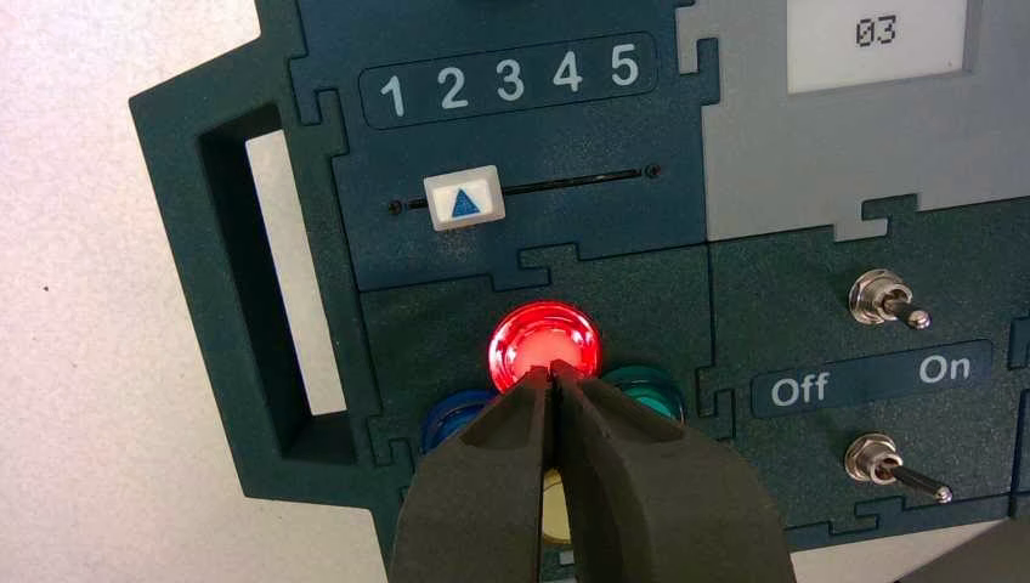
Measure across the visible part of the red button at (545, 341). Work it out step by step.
True span ~ 3.3 cm
Endpoints: (487, 352), (598, 333)
Span in the image = sqrt((598 - 487)**2 + (352 - 333)**2) = 113 px
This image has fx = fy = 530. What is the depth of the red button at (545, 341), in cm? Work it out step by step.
Distance from the camera = focal length * true span / span in the image = 530 * 3.3 / 113 = 15.5 cm
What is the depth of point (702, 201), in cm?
14.8
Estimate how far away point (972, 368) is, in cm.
16.4
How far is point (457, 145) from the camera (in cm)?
14.0
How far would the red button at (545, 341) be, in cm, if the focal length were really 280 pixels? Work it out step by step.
Distance from the camera = focal length * true span / span in the image = 280 * 3.3 / 113 = 8.2 cm
